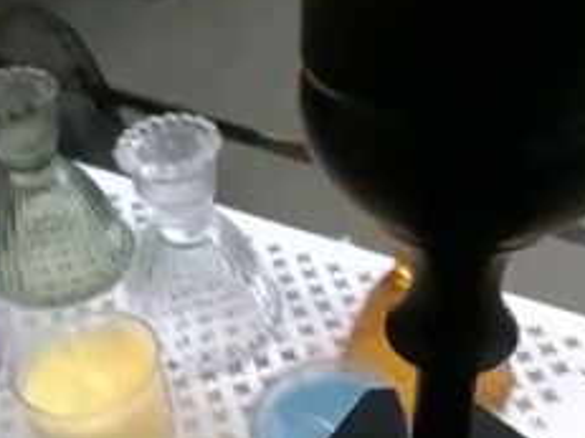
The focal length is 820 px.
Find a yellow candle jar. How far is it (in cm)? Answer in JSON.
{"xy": [89, 373], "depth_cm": 28.5}
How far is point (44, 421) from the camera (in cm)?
27.5
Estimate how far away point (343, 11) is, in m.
0.070
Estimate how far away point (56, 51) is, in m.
1.743
